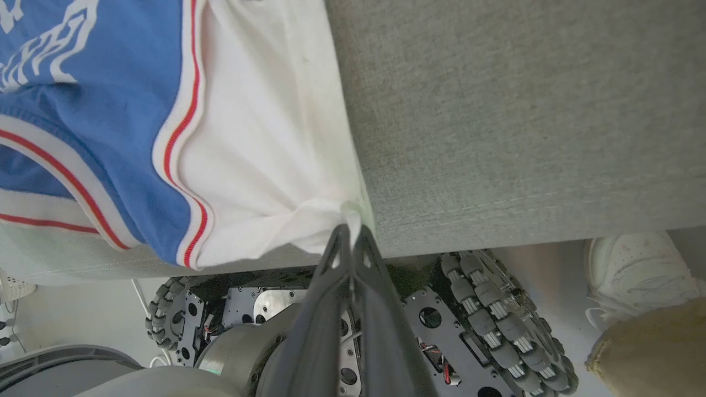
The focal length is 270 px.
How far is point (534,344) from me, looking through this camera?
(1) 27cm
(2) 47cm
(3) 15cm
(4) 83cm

1

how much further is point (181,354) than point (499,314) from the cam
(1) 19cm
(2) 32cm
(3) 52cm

2

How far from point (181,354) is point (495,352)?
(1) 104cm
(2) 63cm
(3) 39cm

2

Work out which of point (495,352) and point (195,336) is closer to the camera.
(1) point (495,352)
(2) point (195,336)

1

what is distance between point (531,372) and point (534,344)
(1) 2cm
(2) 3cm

2

